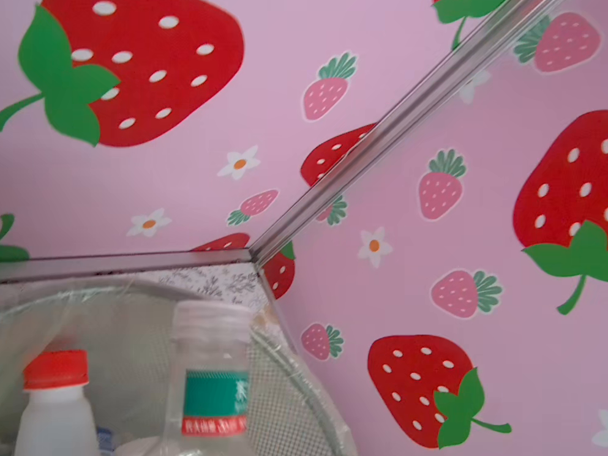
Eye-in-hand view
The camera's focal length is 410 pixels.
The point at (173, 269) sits 633 mm from the camera.
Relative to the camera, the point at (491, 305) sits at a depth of 562 mm.
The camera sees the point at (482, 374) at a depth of 566 mm.
